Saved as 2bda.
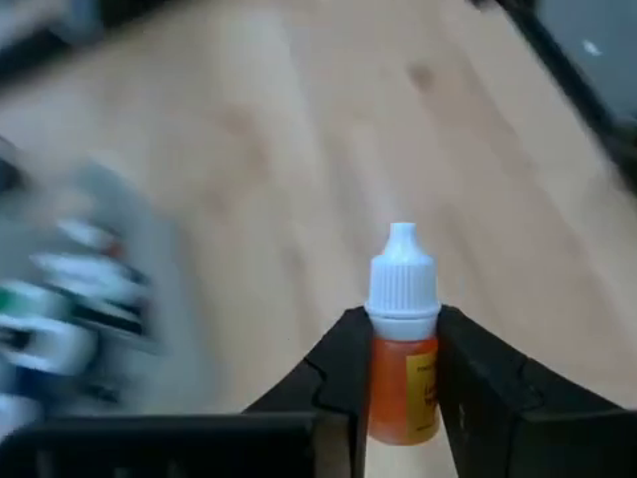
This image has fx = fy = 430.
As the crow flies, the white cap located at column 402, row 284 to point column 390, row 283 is 0.1 inches.
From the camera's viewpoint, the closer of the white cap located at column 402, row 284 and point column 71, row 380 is the white cap located at column 402, row 284.
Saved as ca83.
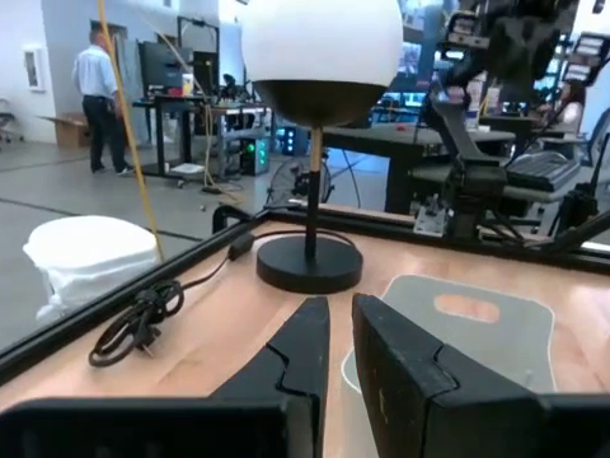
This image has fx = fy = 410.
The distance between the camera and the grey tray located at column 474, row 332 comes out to 15.5 inches.
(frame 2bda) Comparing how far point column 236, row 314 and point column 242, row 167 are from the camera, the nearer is point column 236, row 314.
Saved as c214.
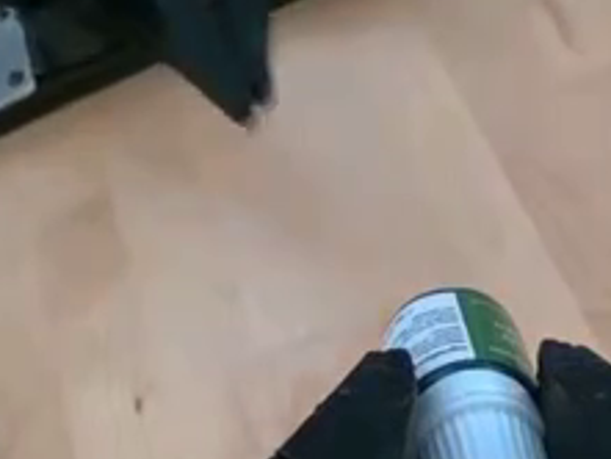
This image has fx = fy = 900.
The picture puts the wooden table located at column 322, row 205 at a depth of 16.9 inches.
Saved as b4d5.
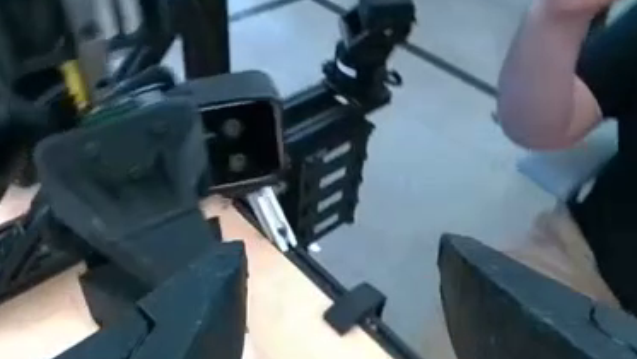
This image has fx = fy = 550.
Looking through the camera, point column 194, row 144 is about 7.5 inches away.
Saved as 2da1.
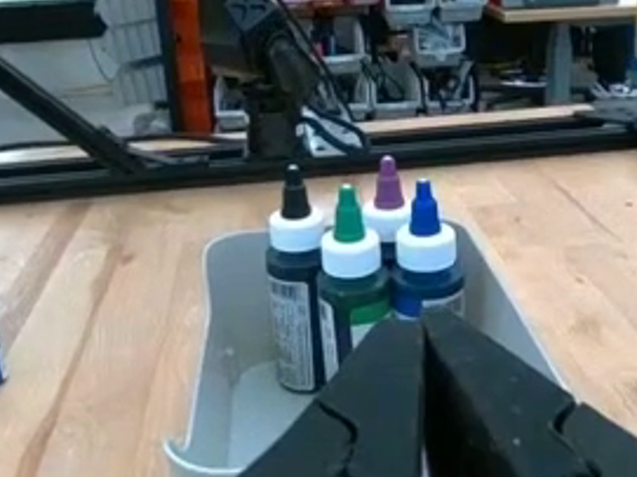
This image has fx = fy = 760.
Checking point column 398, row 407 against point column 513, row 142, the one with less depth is point column 398, row 407.
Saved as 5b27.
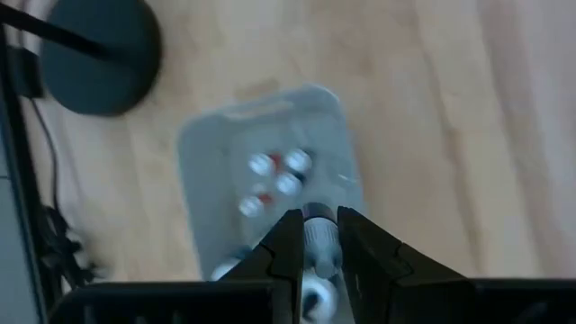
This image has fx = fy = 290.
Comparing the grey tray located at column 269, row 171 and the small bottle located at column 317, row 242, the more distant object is the grey tray.
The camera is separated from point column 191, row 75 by 12.4 inches.
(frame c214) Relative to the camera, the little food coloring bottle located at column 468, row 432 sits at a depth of 3.6 inches.
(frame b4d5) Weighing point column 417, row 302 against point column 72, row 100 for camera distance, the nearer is point column 72, row 100.
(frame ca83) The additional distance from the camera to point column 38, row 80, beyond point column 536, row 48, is 174.5 inches.
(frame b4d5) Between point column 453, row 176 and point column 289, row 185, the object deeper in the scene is point column 453, row 176.
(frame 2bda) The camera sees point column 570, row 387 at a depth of 2.4 inches.
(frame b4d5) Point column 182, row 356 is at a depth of 2.5 inches.
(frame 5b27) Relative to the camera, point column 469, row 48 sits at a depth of 9.7 inches.
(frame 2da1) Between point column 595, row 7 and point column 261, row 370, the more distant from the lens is point column 595, row 7.
